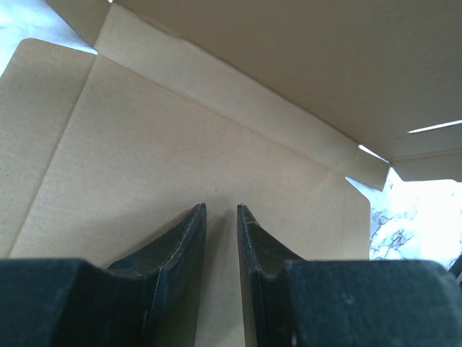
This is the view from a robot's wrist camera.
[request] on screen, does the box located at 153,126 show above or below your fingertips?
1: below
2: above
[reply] 2
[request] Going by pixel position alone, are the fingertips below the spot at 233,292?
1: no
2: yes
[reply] 1
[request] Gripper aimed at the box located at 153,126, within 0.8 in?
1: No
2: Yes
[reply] 1
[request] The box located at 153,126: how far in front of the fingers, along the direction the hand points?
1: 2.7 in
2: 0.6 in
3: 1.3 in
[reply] 3
